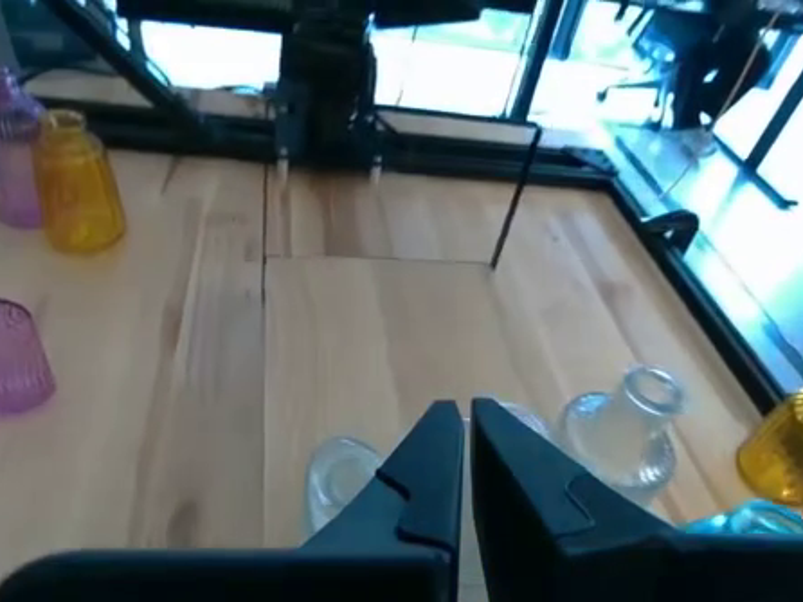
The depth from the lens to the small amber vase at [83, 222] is 49.9cm.
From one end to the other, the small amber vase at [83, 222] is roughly 11.9cm.
